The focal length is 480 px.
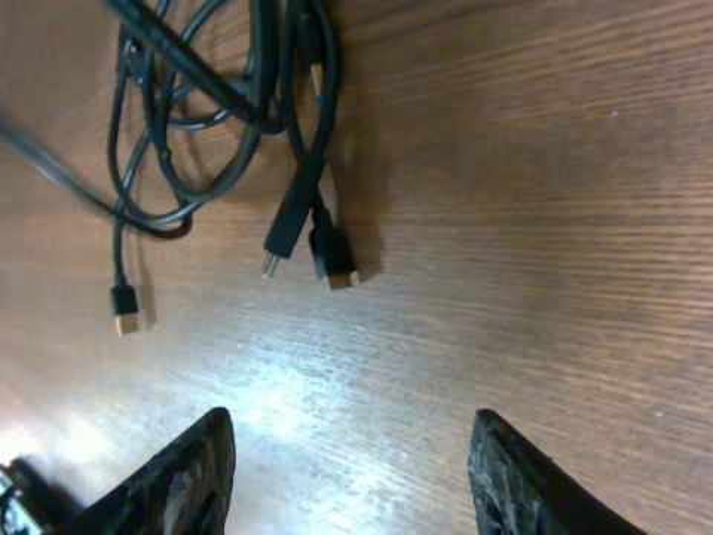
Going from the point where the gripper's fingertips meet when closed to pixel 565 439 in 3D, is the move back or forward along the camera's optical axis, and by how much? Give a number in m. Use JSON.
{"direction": "forward", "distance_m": 0.052}

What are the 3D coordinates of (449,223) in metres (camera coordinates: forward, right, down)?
(0.169, 0.032, -0.015)

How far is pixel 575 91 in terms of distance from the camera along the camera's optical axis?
5.49 inches

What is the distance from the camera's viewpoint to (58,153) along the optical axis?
412mm

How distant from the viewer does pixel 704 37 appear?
0.12 metres

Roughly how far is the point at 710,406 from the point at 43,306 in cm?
51.6

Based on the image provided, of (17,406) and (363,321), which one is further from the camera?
(17,406)

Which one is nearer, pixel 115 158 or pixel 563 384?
pixel 563 384

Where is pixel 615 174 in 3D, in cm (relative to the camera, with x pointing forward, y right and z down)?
(13.4, 7.2, -2.6)

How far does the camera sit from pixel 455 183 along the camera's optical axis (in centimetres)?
16.7

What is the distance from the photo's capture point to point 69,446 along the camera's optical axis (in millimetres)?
433

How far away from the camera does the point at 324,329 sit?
21.2 cm

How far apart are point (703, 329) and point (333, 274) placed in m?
0.12

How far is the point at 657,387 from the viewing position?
0.13 metres

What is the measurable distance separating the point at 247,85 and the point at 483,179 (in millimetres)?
135

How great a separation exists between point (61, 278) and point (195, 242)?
0.22m

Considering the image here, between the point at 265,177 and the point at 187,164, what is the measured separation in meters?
0.07

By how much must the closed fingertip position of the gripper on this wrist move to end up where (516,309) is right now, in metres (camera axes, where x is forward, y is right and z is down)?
(0.060, 0.052, -0.021)

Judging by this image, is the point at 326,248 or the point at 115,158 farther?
the point at 115,158

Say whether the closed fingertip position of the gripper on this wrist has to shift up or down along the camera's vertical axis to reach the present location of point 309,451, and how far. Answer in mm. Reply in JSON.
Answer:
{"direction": "down", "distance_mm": 50}

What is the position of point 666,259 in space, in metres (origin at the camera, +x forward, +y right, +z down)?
(0.127, 0.082, -0.002)

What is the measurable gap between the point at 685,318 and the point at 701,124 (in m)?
0.05

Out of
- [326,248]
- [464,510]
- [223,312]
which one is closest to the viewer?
[464,510]

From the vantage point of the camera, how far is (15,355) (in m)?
0.53

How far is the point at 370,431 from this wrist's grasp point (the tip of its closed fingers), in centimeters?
10.8

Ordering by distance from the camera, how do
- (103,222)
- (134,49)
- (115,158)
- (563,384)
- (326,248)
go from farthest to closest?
(103,222), (115,158), (134,49), (326,248), (563,384)

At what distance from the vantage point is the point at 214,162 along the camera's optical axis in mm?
260
